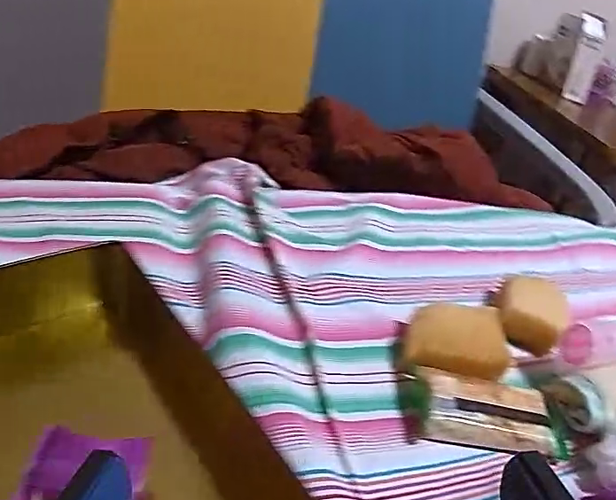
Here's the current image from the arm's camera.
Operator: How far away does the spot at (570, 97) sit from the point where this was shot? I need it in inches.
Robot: 49.3 inches
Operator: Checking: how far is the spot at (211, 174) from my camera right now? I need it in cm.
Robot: 53.0 centimeters
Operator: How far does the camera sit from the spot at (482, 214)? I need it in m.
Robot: 0.563 meters
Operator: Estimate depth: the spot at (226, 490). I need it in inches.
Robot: 9.7 inches
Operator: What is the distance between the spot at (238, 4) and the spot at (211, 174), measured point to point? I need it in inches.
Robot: 19.2 inches
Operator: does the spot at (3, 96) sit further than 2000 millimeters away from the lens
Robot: nope
